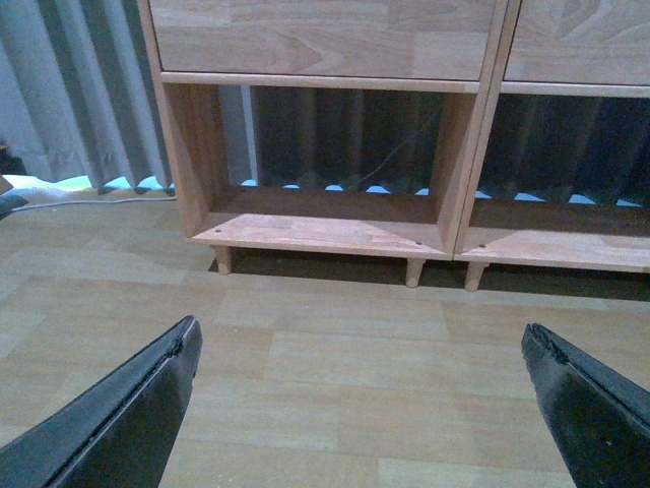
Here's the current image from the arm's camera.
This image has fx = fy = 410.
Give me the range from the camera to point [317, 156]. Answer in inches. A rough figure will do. Point [317, 156] sits about 46 inches away.
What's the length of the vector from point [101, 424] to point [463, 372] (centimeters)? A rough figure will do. It's about 78 centimeters.
